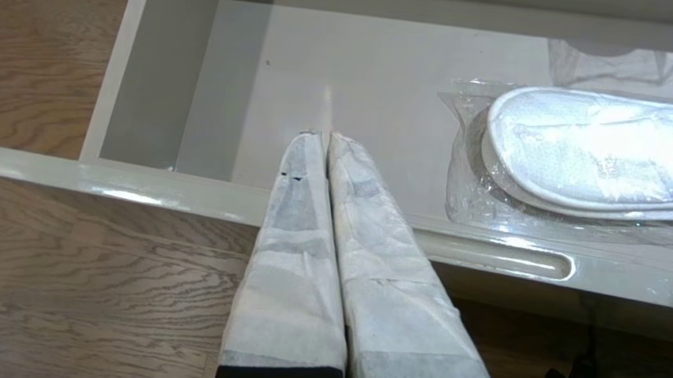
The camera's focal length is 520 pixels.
far object the spot at [137, 110] vs the spot at [420, 9]: The spot at [420, 9]
far object the spot at [72, 260] vs the spot at [267, 174]: The spot at [72, 260]
far object the spot at [515, 107] vs the spot at [105, 125]: The spot at [515, 107]
camera depth of the slippers at [631, 147]: 0.488 meters
depth at the spot at [141, 140]: 0.441 meters
Euclidean distance the slippers at [631, 147] to the spot at [420, 9]: 0.244 meters
3D dist the spot at [72, 260] to the spot at [141, 140]: 0.567 meters
